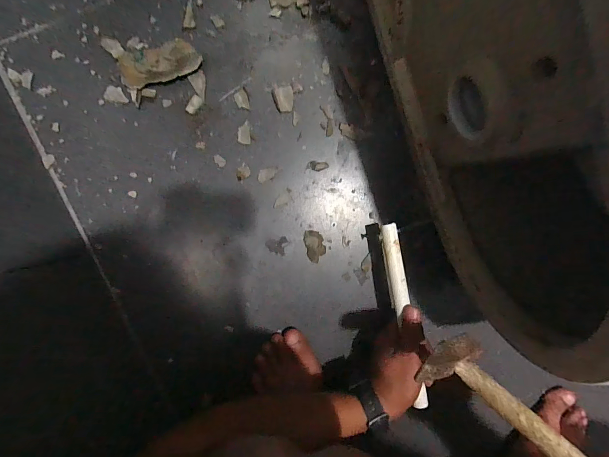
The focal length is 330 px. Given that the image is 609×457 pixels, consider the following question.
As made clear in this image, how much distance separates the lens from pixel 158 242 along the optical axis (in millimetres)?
444

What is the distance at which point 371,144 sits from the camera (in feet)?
1.513

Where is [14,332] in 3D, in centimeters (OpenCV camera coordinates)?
(-30.4, 10.9, 34.4)

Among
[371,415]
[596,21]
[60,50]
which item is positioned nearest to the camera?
[596,21]

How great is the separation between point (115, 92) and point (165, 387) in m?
0.392

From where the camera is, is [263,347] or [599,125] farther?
[263,347]

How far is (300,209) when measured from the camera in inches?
18.04

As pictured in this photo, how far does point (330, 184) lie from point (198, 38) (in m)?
0.258

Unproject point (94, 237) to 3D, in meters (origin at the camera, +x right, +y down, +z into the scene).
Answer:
(-0.278, 0.011, 0.434)

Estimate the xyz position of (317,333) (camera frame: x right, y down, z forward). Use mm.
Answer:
(19, 151, 471)

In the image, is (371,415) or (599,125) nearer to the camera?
(599,125)

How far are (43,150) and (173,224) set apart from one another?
181 mm

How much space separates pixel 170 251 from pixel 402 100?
371 millimetres

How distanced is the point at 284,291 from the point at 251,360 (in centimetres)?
10.6

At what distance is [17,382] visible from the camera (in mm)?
352

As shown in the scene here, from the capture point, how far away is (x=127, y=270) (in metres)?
0.441

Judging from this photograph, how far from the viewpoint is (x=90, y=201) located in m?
0.427

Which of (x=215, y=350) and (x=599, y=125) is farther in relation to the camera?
(x=215, y=350)

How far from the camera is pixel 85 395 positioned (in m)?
0.403

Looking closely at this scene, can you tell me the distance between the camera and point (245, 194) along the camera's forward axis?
449 mm

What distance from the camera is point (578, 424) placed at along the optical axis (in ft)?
1.576

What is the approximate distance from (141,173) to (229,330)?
243 mm

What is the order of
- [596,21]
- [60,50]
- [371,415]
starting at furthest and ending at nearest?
[60,50] → [371,415] → [596,21]
